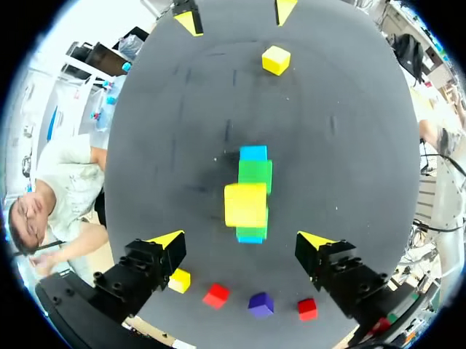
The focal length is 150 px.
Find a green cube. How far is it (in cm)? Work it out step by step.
Location: (253, 171)
Endpoints: (238, 177), (271, 177)
Size in pixels = 271 - 238 = 33 px
Physical size: about 3.0 cm
Distance = focal length * physical size / size in pixels = 150 * 3.0 / 33 = 13.6 cm
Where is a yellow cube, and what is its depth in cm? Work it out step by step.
Location: (245, 198)
Endpoints: (245, 183), (245, 226)
Size in pixels = 226 - 183 = 43 px
Physical size: about 3.2 cm
Distance = focal length * physical size / size in pixels = 150 * 3.2 / 43 = 11.2 cm
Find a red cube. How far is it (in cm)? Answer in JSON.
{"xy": [215, 298], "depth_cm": 18.2}
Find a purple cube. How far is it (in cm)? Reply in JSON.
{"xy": [261, 303], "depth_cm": 17.4}
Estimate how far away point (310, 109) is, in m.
0.18
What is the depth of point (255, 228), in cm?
13.9
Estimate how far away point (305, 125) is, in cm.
18.2
